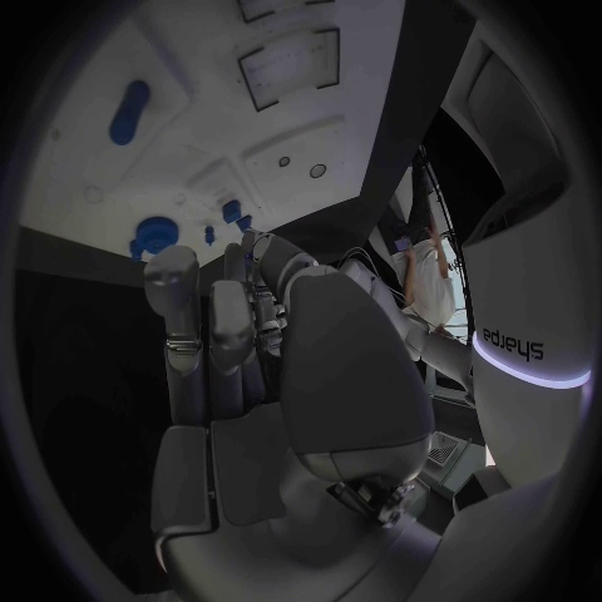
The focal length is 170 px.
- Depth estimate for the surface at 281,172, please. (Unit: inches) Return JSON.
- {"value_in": 7.1}
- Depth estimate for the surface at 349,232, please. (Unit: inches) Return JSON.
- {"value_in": 17.7}
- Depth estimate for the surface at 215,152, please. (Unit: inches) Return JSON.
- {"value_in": 5.1}
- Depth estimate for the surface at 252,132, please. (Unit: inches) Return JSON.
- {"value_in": 5.0}
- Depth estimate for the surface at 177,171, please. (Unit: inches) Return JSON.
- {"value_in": 4.9}
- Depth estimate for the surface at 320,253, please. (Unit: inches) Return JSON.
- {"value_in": 20.9}
